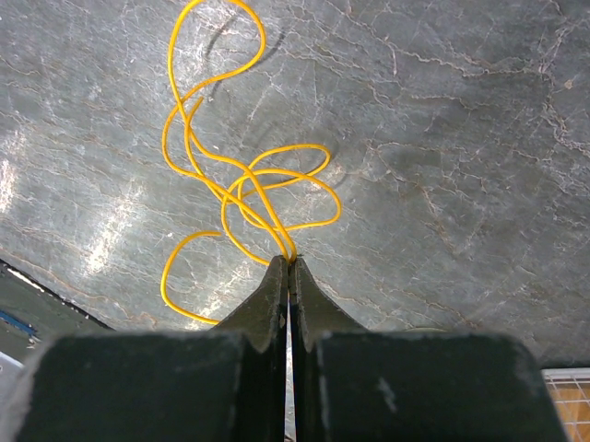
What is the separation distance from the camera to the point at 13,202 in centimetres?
24.8

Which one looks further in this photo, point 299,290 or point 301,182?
point 301,182

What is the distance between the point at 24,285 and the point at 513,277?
0.36m

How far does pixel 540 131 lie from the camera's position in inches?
6.56

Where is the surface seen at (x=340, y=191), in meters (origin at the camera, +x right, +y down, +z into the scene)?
(0.026, -0.016, 0.200)

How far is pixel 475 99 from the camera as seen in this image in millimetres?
165

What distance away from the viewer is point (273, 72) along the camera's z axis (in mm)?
175

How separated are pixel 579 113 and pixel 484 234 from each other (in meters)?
0.07

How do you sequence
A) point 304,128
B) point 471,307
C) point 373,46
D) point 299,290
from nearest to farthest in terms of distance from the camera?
1. point 299,290
2. point 373,46
3. point 304,128
4. point 471,307

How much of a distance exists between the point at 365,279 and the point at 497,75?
131 millimetres

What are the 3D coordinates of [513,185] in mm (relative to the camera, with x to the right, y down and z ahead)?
(112, -18, 181)

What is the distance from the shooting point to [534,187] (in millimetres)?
180

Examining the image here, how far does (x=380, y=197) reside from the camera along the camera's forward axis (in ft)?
0.65

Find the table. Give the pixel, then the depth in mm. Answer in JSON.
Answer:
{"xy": [442, 110], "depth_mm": 170}

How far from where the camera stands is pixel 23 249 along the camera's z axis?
0.27 m

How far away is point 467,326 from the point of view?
0.759 ft

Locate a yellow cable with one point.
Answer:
(248, 188)

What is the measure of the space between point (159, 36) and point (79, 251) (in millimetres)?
168

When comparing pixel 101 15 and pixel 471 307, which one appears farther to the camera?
pixel 471 307
